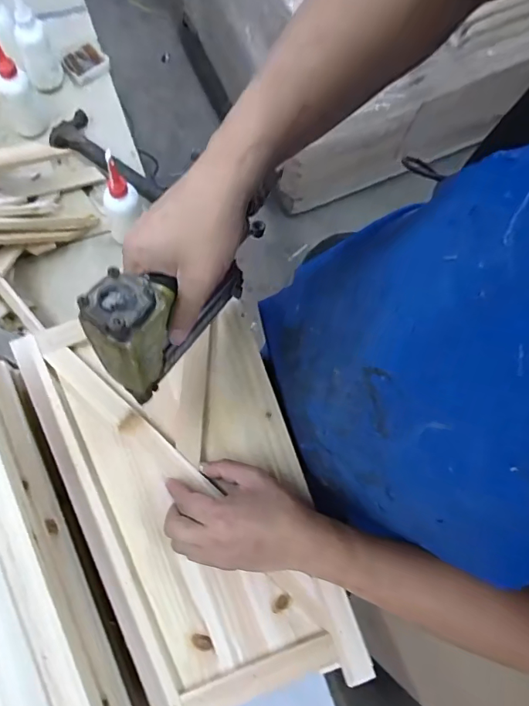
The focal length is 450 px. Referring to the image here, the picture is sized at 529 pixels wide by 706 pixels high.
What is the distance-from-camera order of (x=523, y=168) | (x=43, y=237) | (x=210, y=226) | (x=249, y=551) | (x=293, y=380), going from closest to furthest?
(x=523, y=168), (x=210, y=226), (x=249, y=551), (x=293, y=380), (x=43, y=237)

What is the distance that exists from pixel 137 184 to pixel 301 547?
664mm

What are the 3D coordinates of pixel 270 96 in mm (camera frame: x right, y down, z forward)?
(-1, -158, 326)

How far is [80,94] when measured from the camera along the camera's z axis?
0.87 metres

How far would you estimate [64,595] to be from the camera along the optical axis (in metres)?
0.36

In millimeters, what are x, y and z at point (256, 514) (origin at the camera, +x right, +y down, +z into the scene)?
(-9, 153, 388)

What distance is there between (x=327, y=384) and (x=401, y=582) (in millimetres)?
184

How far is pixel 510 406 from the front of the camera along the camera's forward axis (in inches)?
10.07

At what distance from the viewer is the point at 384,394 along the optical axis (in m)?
0.33

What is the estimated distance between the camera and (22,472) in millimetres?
400

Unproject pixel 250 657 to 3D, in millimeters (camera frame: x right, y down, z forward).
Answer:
(-14, 307, 397)

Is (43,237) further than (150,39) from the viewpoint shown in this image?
No

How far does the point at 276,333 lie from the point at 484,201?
0.832ft

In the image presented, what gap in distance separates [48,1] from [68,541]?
38.86 inches

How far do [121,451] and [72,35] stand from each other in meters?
0.84

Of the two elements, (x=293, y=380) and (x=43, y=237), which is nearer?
(x=293, y=380)

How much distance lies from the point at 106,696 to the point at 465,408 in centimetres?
38.7

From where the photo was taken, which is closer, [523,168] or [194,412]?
[523,168]

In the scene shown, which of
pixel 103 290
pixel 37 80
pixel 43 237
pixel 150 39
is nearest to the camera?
pixel 103 290

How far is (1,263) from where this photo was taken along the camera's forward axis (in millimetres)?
693

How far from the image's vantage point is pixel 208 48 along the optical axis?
1.64 m

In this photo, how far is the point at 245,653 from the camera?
39.8 centimetres

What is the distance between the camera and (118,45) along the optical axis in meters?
1.78
